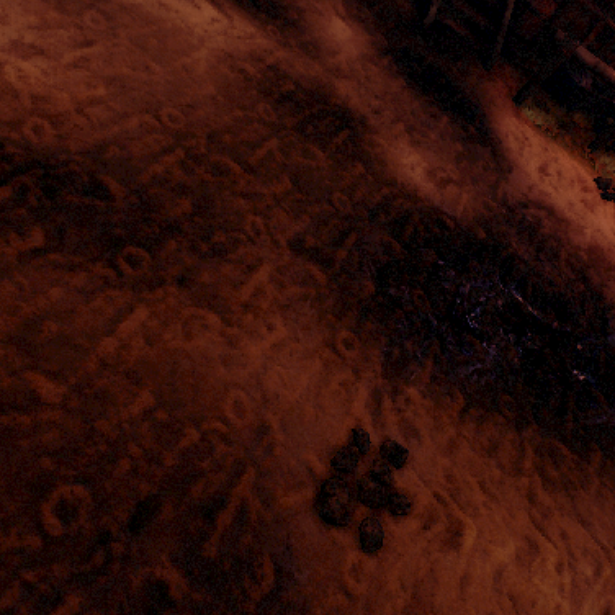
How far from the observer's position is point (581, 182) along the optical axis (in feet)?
26.0

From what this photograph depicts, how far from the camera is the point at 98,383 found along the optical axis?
228cm

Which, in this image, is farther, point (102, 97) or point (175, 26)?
point (175, 26)

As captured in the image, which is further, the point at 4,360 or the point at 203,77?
the point at 203,77

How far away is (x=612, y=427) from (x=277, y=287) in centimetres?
318

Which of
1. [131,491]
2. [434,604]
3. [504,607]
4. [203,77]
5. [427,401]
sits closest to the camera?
[131,491]

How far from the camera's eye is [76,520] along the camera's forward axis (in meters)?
1.88

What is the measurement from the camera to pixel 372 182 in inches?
188

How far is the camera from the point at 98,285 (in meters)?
2.61

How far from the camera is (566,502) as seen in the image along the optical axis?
362 cm

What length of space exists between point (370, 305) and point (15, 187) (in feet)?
7.56

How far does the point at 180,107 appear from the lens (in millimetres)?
3904

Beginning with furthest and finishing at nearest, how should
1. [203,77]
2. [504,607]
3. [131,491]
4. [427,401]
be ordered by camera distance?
[203,77] > [427,401] > [504,607] > [131,491]

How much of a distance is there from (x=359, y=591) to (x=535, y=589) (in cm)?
128

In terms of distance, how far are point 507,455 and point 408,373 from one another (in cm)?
88

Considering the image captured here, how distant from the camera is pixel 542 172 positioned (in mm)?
7304

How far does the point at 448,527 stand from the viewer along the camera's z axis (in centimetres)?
293

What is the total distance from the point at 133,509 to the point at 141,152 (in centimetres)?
229

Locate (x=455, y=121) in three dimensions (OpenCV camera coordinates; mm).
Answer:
(1653, -2071, 6696)

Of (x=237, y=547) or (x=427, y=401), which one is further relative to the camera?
(x=427, y=401)

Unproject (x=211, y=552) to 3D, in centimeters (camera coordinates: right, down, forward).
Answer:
(-41, 106, 209)

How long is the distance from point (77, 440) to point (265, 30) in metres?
4.60

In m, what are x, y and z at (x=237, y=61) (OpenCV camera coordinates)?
(-0.63, -2.04, 4.75)
